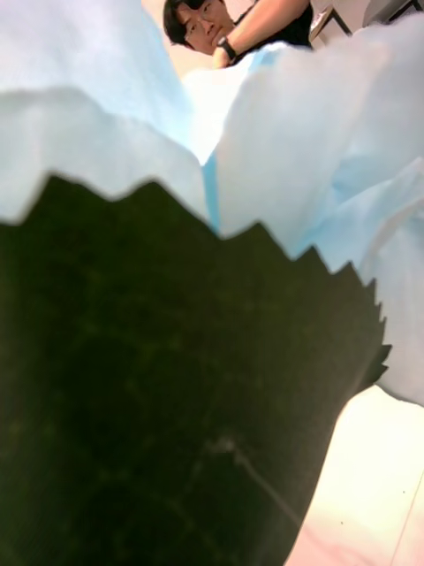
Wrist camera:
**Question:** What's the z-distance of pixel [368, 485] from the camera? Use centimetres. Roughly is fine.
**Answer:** 36 cm

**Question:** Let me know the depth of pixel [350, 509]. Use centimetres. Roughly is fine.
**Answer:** 36 cm

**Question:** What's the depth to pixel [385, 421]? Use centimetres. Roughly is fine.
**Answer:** 39 cm

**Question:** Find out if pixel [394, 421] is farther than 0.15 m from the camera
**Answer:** yes

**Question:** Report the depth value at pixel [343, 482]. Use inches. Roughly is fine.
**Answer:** 15 in

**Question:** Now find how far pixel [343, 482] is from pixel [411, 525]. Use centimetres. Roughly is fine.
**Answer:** 8 cm

